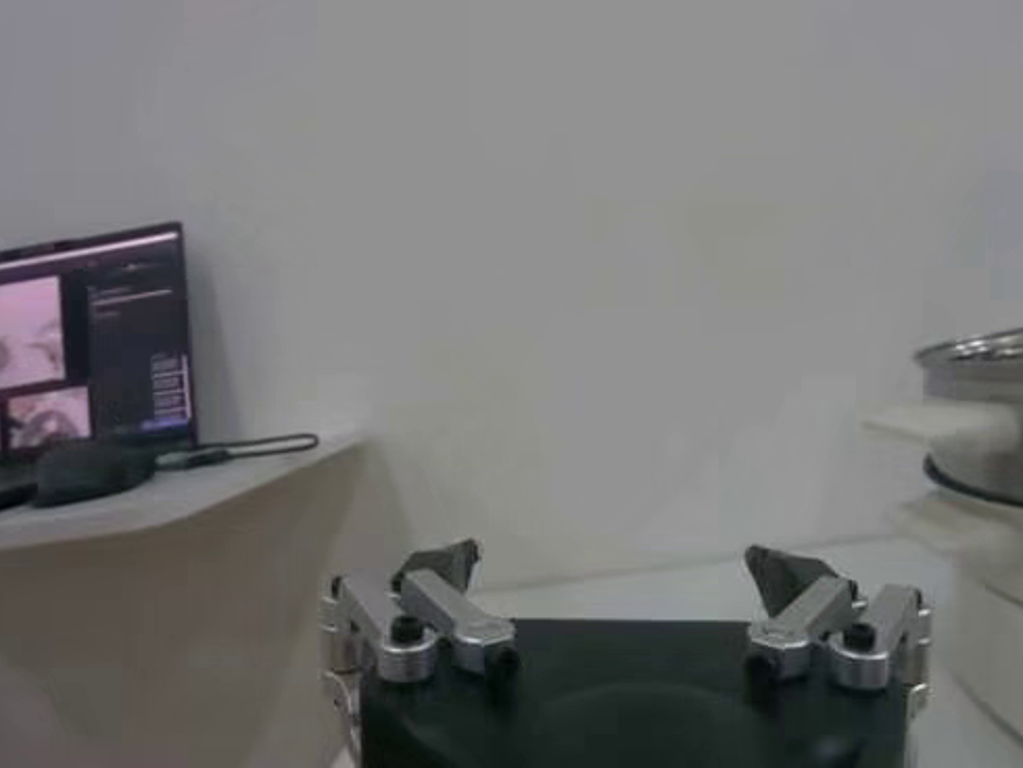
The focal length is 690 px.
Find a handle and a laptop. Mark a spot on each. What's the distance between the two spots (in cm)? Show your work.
Handle: pixel (967, 428), depth ≈ 34.0 cm
Laptop: pixel (53, 324), depth ≈ 76.3 cm
Gap across the image ≈ 79.5 cm
Depth gap = 76.3 - 34.0 = 42.3 cm
Straight-line distance = sqrt(gap across the image^2 + depth gap^2) = sqrt(79.5^2 + 42.3^2) = 90.1 cm
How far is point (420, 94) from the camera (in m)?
0.745
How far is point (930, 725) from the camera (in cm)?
41.9
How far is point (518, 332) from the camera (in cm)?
75.5
